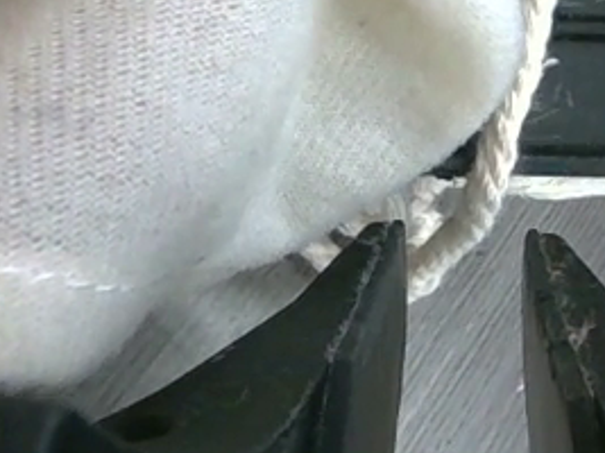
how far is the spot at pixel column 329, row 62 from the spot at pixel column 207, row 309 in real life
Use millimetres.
Approximately 108 millimetres
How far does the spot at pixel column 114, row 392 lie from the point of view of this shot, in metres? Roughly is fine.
Approximately 0.18 metres
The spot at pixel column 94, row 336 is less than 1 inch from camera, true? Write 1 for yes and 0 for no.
0
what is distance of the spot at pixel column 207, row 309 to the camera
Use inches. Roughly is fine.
Approximately 7 inches
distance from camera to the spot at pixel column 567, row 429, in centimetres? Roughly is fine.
Approximately 7 centimetres
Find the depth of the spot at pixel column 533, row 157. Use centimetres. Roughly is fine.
Approximately 15 centimetres
